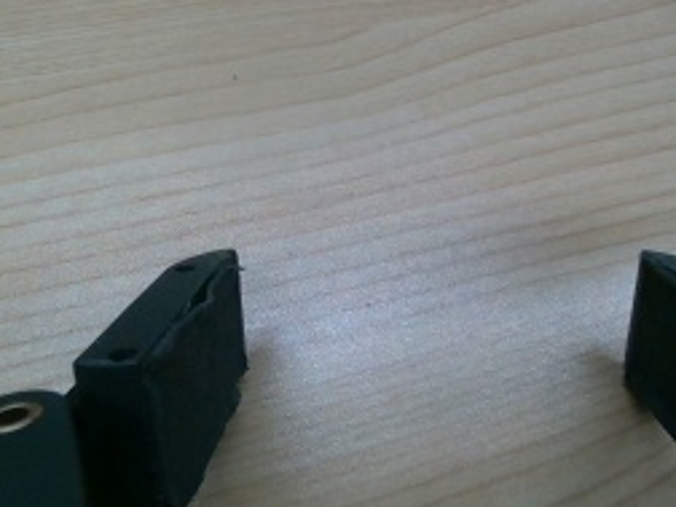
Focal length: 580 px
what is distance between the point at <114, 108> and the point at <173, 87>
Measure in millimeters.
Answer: 14 mm
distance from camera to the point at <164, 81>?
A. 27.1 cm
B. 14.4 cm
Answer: B. 14.4 cm
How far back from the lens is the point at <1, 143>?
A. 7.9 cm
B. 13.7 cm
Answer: B. 13.7 cm
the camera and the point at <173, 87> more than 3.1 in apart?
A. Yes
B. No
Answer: A. Yes
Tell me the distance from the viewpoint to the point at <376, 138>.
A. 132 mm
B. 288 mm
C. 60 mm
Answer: A. 132 mm
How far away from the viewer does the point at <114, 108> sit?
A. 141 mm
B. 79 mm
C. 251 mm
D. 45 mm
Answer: A. 141 mm
